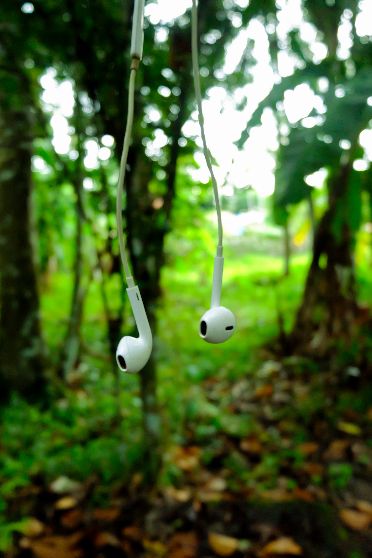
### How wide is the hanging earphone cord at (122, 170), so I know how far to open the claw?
0.002 meters, roughly.

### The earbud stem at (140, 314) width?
Just about 0.005 meters.

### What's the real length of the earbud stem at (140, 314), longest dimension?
Best guess, 0.025 meters.

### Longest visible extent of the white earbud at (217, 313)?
Around 0.038 meters long.

